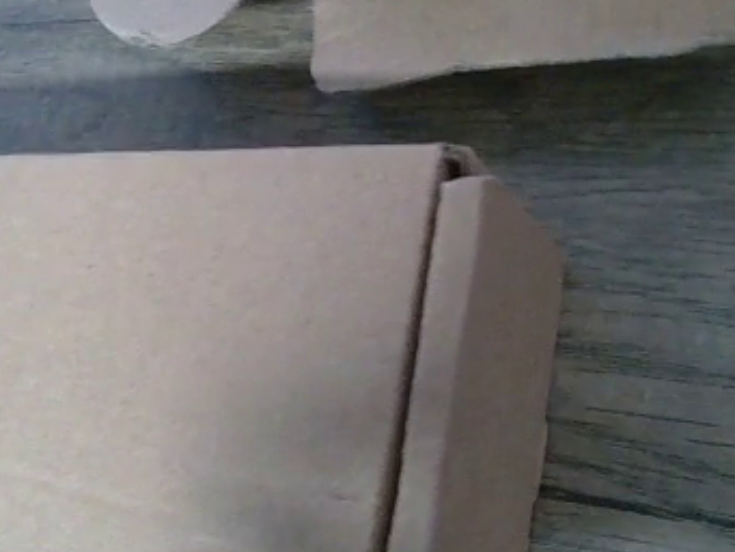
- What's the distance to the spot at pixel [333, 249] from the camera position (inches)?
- 4.7 inches
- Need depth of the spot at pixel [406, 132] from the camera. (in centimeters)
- 17.7 centimeters
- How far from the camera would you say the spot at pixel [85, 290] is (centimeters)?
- 13.8 centimeters
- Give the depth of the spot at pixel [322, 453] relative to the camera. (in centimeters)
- 11.2 centimeters
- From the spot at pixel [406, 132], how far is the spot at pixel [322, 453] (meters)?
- 0.085 meters
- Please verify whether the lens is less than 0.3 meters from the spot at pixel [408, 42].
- yes
